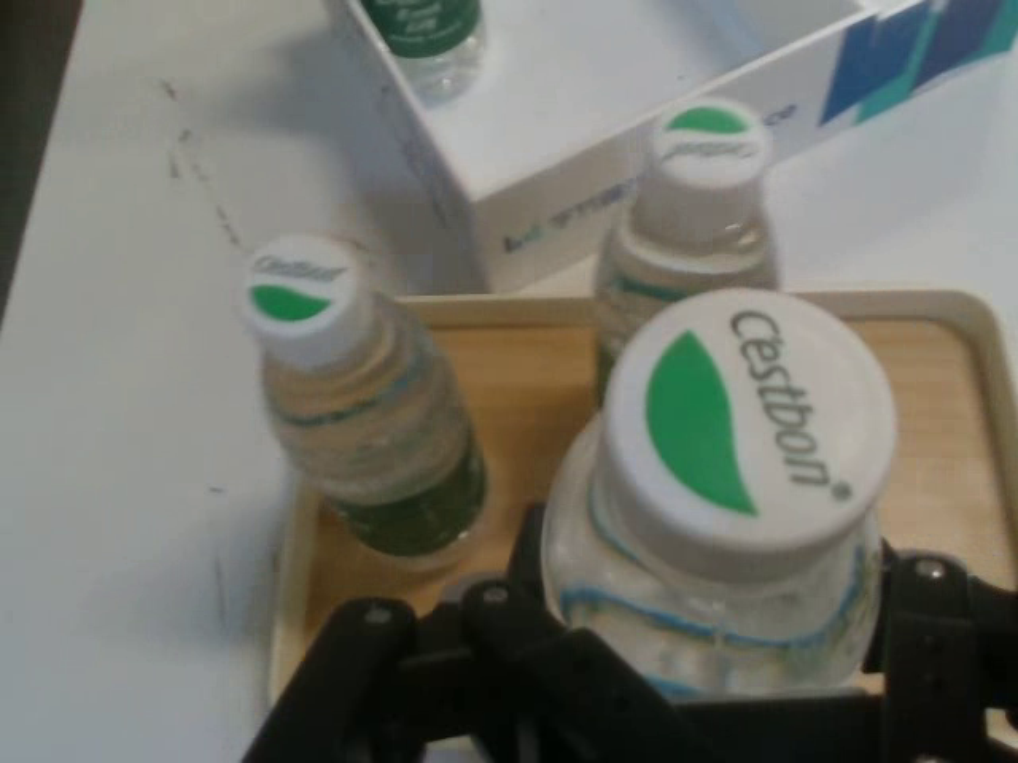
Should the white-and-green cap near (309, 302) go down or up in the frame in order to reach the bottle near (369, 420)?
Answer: Down
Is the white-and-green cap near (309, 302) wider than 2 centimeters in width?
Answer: Yes
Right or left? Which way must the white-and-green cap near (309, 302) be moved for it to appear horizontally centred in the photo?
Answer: Right
